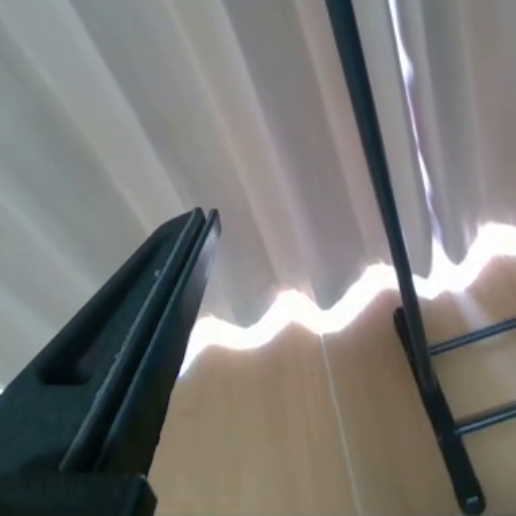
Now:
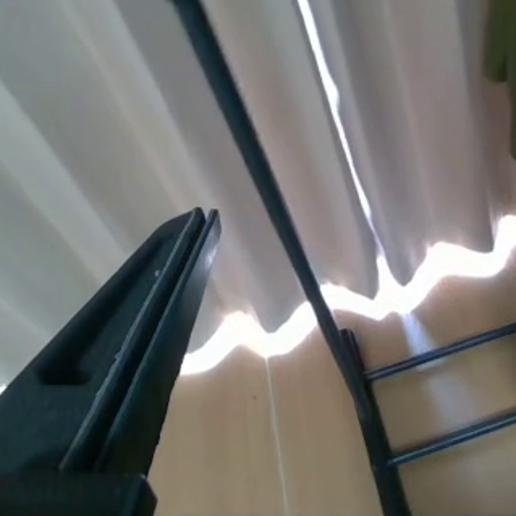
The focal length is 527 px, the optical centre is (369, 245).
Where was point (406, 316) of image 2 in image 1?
[460, 294]
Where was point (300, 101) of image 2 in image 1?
[375, 72]
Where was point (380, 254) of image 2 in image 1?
[436, 234]
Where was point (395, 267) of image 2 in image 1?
[450, 247]
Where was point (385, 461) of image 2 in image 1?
[450, 432]
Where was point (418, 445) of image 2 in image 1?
[482, 416]
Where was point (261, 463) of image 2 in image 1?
[323, 436]
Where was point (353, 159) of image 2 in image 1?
[420, 133]
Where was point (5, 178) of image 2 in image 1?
[88, 146]
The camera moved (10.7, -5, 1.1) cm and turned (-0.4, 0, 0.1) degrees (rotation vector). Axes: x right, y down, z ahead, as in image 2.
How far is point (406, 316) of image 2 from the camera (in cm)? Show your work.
In image 1: (460, 294)
Lens distortion: small
Corrected for the turn = (460, 294) rotated by (0.4, 0, -0.1) degrees = (460, 290)
Shift in x = 460 - 406 = 54 px
Pixels from centre = 460 - 369 = 91 px
Depth = (focal length × move right - pixels from centre × move ahead) / shift = (527 × 10.7 - 91 × 1.1) / 54 = (5638.9 - 100.1) / 54 = 5538.8 / 54 = 102.6 cm
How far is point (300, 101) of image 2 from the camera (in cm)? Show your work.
In image 1: (375, 72)
Lens distortion: small
Corrected for the turn = (375, 72) rotated by (0.4, 0, -0.1) degrees = (375, 68)
Shift in x = 375 - 300 = 75 px
Pixels from centre = 375 - 369 = 6 px
Depth = (focal length × move right - pixels from centre × move ahead) / shift = (527 × 10.7 - 6 × 1.1) / 75 = (5638.9 - 6.6) / 75 = 5632.3 / 75 = 75.1 cm
